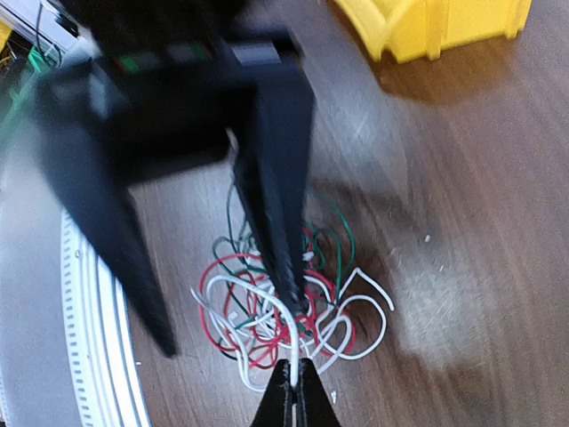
pixel (x=311, y=201) depth estimate (centimetres)	22.4
depth of pixel (x=509, y=196) (centimetres)	17.3
nearest to cam (pixel (x=268, y=241)|pixel (x=521, y=118))	pixel (x=268, y=241)
pixel (x=470, y=44) camera depth (centimetres)	21.2
pixel (x=437, y=126) distance to camera (centimetres)	20.5
